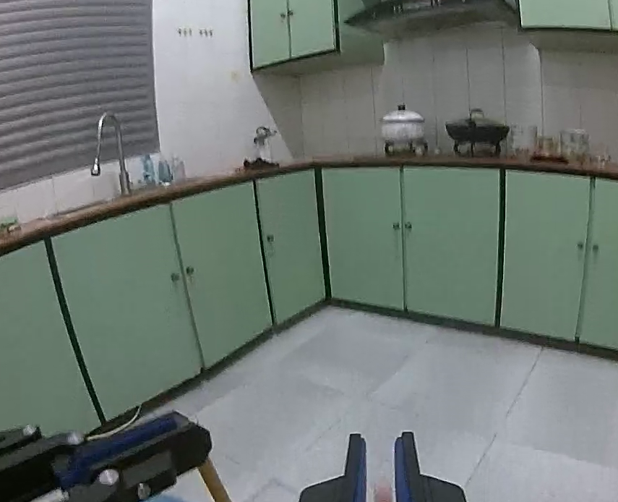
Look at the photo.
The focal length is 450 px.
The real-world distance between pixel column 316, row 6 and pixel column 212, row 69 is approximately 2.2 feet.
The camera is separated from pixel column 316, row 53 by 7.3 feet.
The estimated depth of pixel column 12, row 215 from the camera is 5.2 feet.
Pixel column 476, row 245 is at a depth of 5.9 feet.
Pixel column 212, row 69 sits 7.6 feet from the camera.
